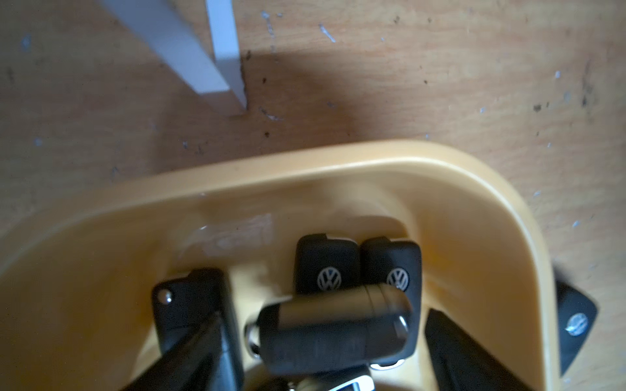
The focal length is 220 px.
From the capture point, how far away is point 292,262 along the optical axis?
0.386ft

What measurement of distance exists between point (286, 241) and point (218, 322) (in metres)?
0.04

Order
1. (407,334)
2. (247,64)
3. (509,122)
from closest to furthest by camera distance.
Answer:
(407,334) < (247,64) < (509,122)

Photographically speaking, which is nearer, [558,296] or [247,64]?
[247,64]

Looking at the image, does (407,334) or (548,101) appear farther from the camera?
(548,101)

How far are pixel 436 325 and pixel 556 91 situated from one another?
158 mm

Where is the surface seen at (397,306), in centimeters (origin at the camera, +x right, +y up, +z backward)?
(3.1, -4.1, -8.9)

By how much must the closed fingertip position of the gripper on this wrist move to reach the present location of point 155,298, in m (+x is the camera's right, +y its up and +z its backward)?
(-0.073, 0.009, -0.001)

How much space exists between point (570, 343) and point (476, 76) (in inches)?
6.43

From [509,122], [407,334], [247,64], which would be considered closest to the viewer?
[407,334]

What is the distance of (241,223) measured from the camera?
0.373 ft

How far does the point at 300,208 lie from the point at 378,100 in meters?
0.07

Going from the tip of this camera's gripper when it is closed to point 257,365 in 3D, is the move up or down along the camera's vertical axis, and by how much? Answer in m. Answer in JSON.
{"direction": "down", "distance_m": 0.036}

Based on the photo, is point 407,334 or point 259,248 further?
point 259,248

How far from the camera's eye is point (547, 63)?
134 millimetres

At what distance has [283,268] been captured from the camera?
0.12m

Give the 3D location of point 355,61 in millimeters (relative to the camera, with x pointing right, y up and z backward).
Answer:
(18, 69, -118)

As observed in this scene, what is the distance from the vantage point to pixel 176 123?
10.8cm

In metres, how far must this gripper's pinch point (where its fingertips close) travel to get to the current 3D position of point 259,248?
0.05

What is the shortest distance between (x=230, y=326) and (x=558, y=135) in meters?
0.22

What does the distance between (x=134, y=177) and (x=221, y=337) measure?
83 millimetres

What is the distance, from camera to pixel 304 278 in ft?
0.34

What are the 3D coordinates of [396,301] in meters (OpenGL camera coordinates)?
(0.031, -0.040, -0.090)

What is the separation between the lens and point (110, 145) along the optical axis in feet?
0.35

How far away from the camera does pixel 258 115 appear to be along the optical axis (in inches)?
4.43

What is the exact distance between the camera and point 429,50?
123 mm

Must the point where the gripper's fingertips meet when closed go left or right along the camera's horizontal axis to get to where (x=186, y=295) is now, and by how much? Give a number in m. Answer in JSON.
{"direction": "left", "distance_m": 0.061}
